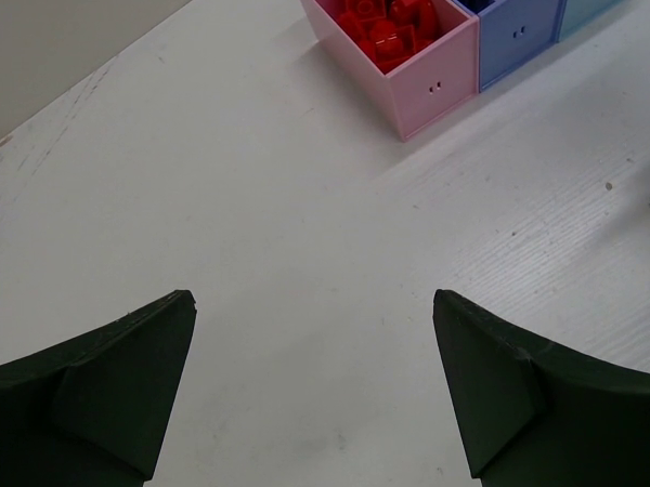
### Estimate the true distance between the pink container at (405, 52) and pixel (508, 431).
They're about 29.1 cm apart.

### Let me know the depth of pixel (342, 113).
Roughly 39.0 cm from the viewpoint.

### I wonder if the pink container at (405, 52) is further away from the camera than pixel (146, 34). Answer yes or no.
no

